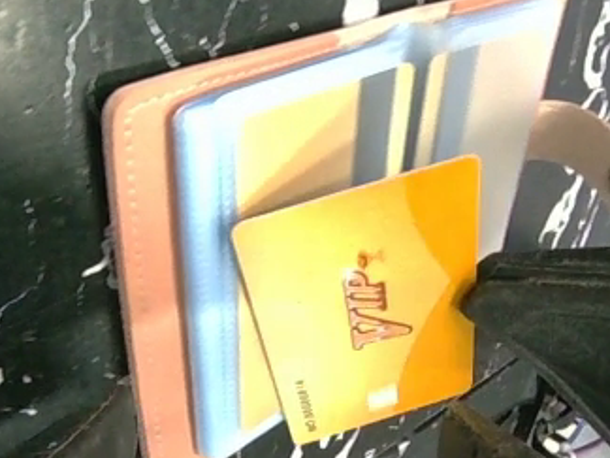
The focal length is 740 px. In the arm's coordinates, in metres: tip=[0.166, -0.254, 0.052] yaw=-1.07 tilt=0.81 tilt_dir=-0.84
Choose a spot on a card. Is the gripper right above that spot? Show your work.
Card: pixel (356, 276)
Where the gripper would land: (191, 344)
Gap right in the picture ≈ 0.035 m
Gap up in the picture ≈ 0.009 m
Picture right, in the arm's axes = (cos(yaw), sin(yaw)) = (cos(-1.07), sin(-1.07)) = (0.480, -0.877)
Picture up, in the arm's axes = (-sin(yaw), cos(yaw)) = (0.877, 0.480)
Move = gap right × picture right + gap up × picture up = 0.035 × (0.480, -0.877) + 0.009 × (0.877, 0.480) = (0.025, -0.026) m
New position = tip + move = (0.166, -0.254) + (0.025, -0.026) = (0.191, -0.280) m
Length of the move = √(0.025² + (-0.026)²) = 0.036 m
Lined up (within 0.02 m)? 0.036 ≥ 0.02, so no
